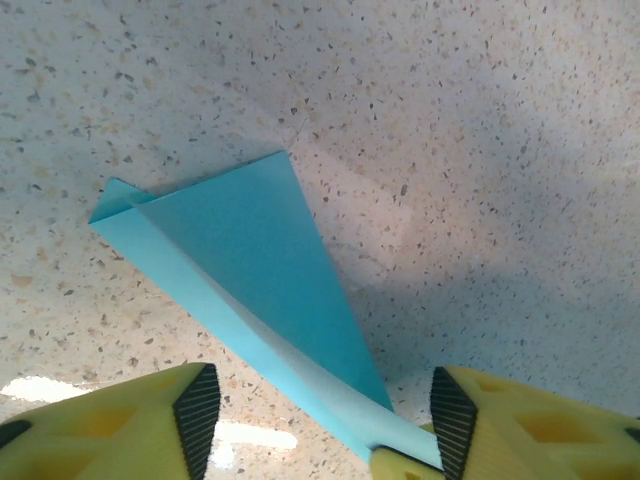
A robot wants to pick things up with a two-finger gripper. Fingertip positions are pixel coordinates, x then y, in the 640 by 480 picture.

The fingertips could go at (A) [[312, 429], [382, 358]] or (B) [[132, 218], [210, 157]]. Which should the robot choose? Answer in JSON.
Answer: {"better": "A", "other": "slips"}

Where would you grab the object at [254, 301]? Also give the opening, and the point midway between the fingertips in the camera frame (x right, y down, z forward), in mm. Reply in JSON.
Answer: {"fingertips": [[266, 434], [377, 314]], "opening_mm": 54, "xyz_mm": [2, 44, 130]}

